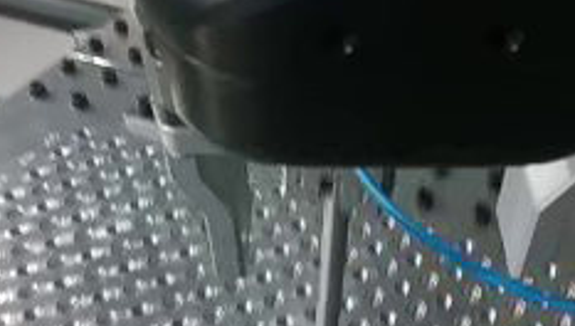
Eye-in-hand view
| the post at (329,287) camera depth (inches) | 9.8 |
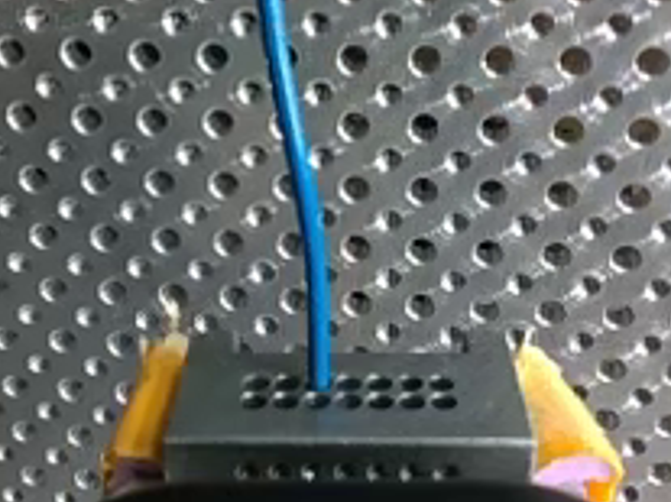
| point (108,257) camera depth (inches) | 12.3 |
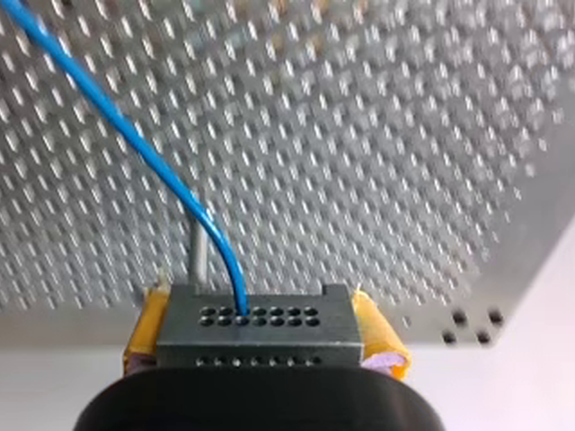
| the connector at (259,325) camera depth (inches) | 4.3 |
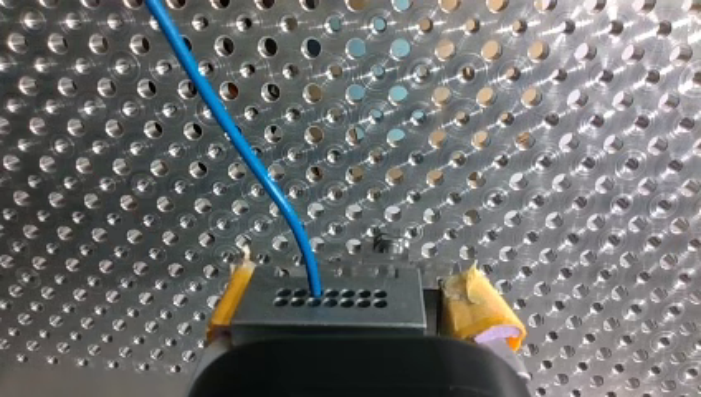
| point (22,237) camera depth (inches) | 11.0 |
